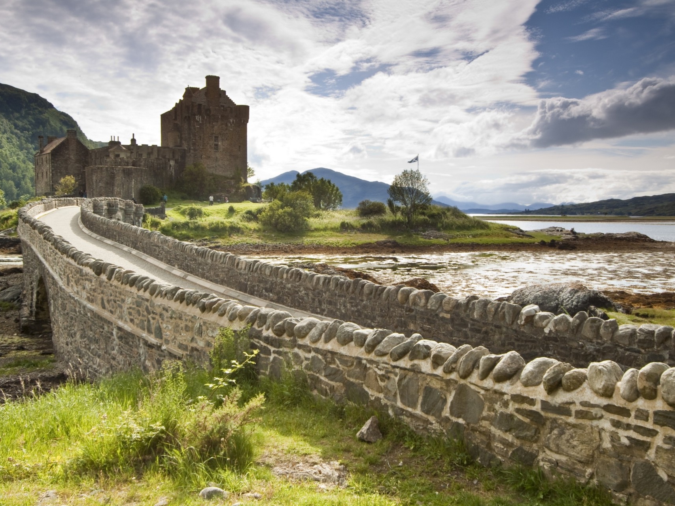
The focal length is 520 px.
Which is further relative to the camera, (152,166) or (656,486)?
(152,166)

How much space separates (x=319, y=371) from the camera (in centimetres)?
582

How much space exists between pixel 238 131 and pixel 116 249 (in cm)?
6221

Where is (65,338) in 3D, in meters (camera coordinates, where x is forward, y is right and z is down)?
(14.32, -7.51, 2.35)

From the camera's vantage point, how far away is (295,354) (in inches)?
241

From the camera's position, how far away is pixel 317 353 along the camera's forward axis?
5830 mm

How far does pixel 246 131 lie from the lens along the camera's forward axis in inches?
3141

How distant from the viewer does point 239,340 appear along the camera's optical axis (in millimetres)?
6743

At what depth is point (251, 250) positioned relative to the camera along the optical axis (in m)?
43.6

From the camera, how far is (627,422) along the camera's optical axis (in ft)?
11.5

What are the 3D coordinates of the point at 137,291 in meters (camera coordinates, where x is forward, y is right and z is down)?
(9.38, -3.62, 0.69)

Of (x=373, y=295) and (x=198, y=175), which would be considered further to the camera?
(x=198, y=175)

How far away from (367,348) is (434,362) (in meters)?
0.86

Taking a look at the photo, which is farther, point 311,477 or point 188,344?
point 188,344

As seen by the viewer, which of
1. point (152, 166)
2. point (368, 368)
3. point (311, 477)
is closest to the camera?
point (311, 477)

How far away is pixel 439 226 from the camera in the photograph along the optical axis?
62.6 m

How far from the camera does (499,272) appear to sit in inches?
1214

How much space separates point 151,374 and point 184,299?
121 centimetres

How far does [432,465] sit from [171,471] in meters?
2.26

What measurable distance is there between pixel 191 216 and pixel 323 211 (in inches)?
859

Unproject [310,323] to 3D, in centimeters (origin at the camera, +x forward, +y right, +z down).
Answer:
(615, -32, 84)

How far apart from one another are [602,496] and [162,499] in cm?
328

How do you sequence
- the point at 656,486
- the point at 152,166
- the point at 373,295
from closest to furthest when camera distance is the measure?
the point at 656,486 < the point at 373,295 < the point at 152,166
